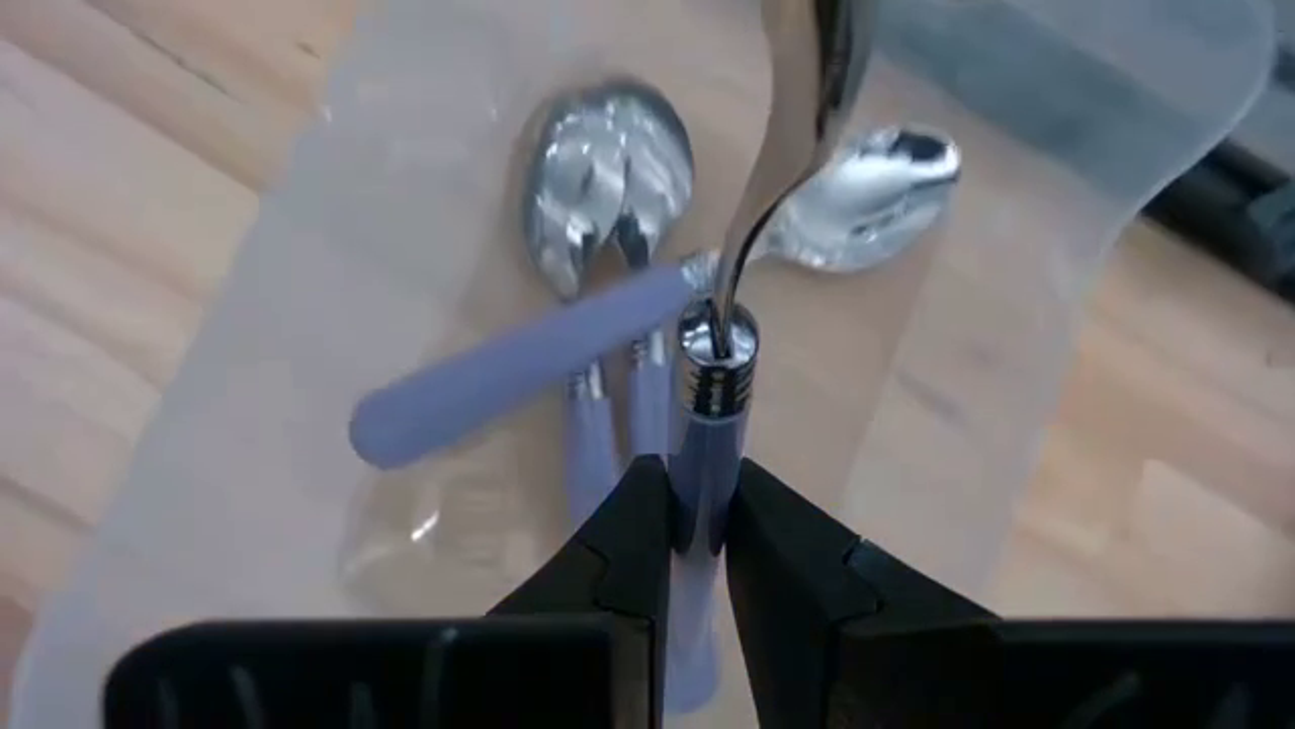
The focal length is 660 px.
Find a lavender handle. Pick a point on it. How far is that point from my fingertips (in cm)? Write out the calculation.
Where the fingertips would meet: pixel (707, 481), depth ≈ 10.9 cm
Lavender handle: pixel (438, 403), depth ≈ 14.6 cm
Forward = object depth − fingertip depth = 14.6 − 10.9 = 3.7 cm
Right of the fingertips ≈ -5.6 cm
Down from the fingertips ≈ -1.1 cm
Total distance = √(forward² + right² + down²) = √(3.7² + (-5.6)² + (-1.1)²) = 6.8 cm
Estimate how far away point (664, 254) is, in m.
0.180
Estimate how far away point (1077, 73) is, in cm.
19.8
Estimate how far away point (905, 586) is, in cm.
6.5
